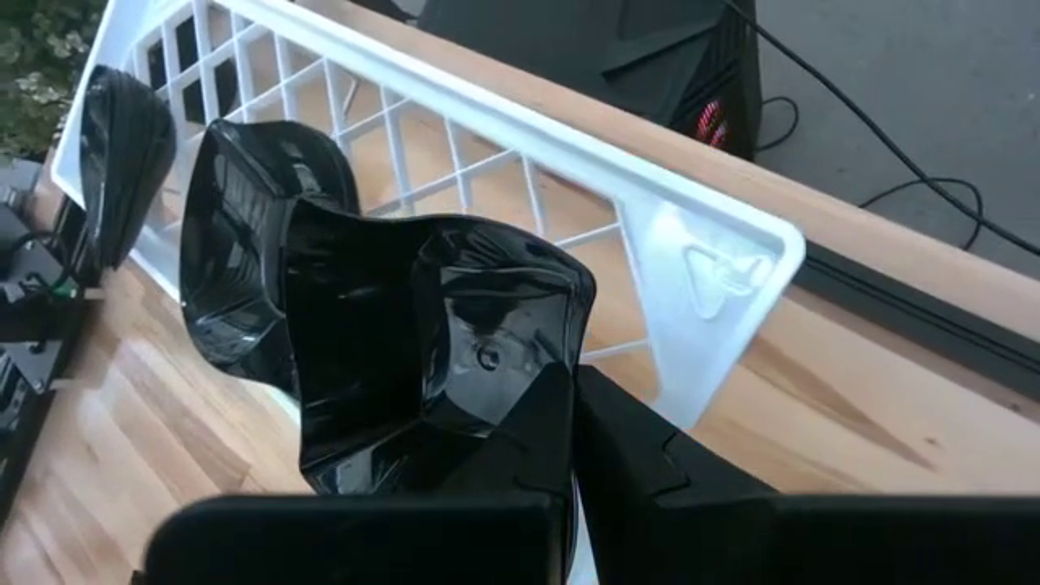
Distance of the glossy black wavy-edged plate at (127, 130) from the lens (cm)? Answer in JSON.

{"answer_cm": 24.8}

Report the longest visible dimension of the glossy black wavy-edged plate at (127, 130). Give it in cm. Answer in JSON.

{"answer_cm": 8.8}

